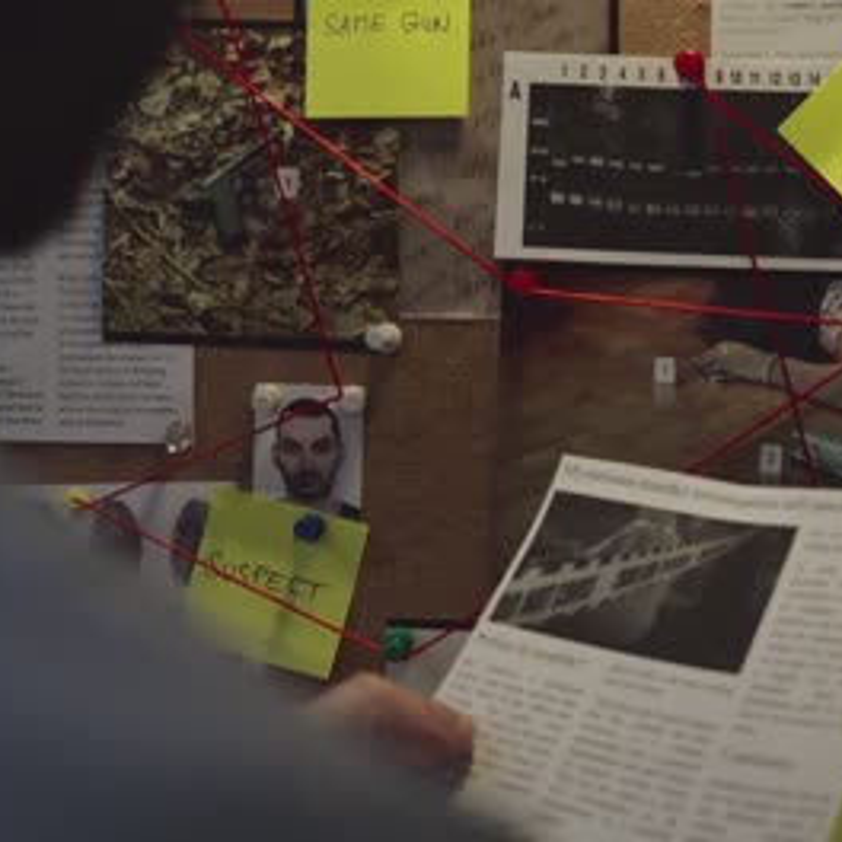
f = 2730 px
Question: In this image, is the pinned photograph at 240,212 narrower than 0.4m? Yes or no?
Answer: Yes

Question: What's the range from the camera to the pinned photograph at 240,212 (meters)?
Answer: 1.3m

